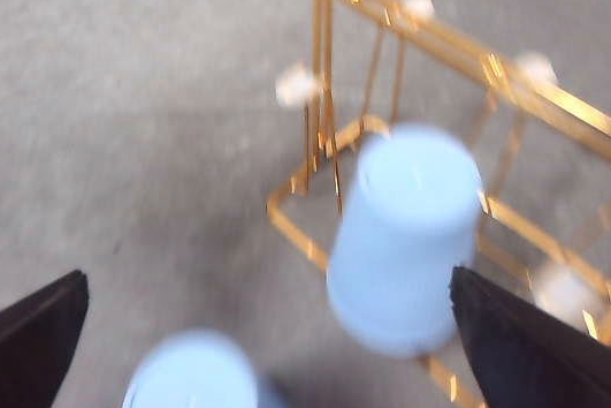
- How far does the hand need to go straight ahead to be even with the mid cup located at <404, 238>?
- 4.2 in
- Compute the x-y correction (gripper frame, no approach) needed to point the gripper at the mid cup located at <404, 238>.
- 2.4 in to the right; 1.9 in down
